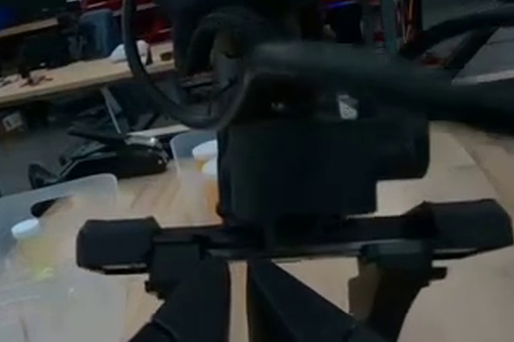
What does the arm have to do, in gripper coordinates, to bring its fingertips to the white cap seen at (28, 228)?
The gripper should go 0.172 m left, 0.142 m down and 0.355 m forward.
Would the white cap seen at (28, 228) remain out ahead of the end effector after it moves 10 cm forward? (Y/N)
Y
